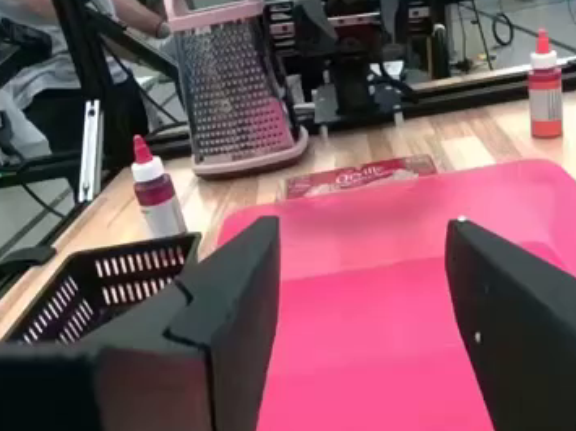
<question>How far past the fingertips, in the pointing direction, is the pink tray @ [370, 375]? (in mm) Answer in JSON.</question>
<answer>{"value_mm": 157}</answer>
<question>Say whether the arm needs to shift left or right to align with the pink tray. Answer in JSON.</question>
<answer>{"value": "right"}</answer>
